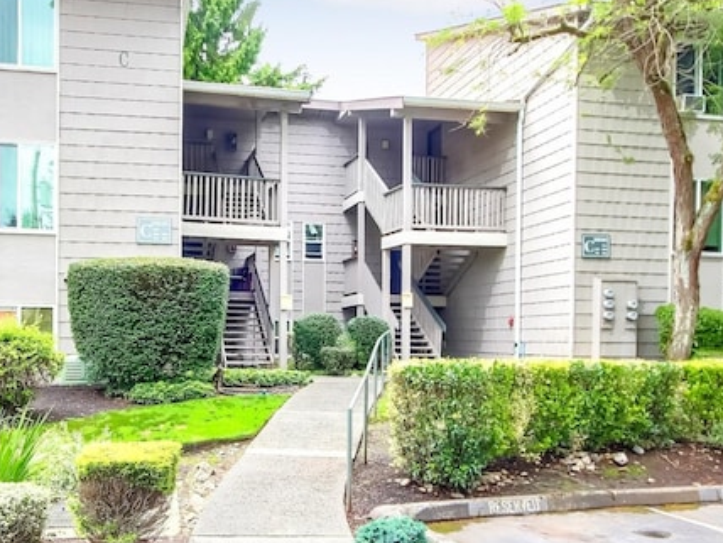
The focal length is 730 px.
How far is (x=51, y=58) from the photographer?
518 inches

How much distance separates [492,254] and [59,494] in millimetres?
12133

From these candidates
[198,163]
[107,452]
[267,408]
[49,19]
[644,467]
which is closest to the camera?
[107,452]

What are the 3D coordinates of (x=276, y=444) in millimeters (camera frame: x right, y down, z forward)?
(-994, 2004, 8449)

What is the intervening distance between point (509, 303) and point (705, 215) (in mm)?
5605

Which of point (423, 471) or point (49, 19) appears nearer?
point (423, 471)

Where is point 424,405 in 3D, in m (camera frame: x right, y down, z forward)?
(0.60, 1.27, 6.92)

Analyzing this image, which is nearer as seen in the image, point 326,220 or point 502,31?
point 502,31

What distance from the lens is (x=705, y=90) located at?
1459 centimetres

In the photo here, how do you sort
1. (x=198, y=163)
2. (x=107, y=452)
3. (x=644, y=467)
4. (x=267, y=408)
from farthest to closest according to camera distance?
(x=198, y=163), (x=267, y=408), (x=644, y=467), (x=107, y=452)

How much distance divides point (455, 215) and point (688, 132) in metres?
4.87

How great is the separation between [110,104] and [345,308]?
7911mm

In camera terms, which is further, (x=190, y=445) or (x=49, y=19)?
(x=49, y=19)

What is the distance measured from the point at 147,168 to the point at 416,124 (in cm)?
813

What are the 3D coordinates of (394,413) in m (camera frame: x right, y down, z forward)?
(0.32, 1.36, 7.00)

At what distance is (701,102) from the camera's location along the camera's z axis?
46.3 ft

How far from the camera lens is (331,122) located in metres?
18.8

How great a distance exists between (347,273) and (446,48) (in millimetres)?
6587

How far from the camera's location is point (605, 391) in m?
8.15

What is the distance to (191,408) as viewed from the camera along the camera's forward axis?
10.2 m

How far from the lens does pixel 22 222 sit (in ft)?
42.4

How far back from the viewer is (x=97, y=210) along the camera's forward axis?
43.4ft

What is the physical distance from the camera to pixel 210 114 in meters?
17.2
